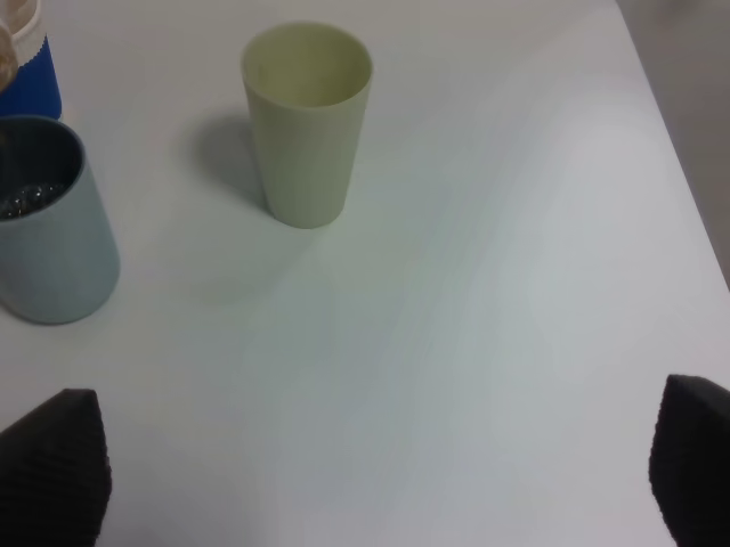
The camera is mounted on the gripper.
How far are the tips of the gripper jaws from the teal cup at <51, 234>? Round it.
26 centimetres.
What is the two-direction offset between the gripper axis and the blue-and-white cup at <21, 63>? Round it.
21 centimetres left; 3 centimetres up.
Forward gap along the gripper's pointing direction between gripper tips and the blue-and-white cup at <21, 63>? Round it.
33 centimetres.
